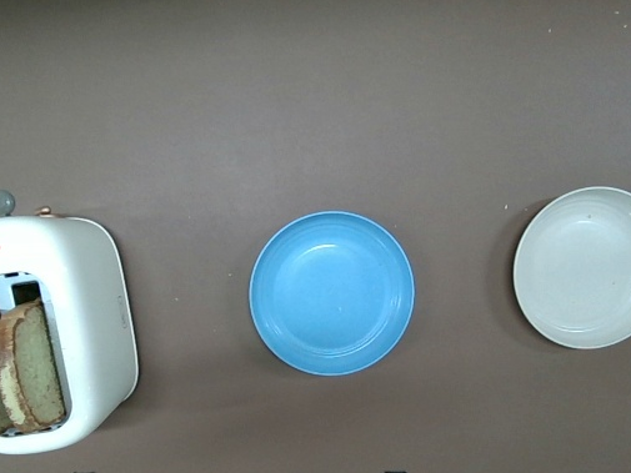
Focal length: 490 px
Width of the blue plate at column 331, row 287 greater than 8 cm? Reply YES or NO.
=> YES.
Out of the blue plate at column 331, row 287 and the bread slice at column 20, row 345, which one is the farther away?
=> blue plate
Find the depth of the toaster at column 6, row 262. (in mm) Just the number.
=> 432
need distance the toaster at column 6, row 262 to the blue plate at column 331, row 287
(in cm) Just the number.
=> 35.3
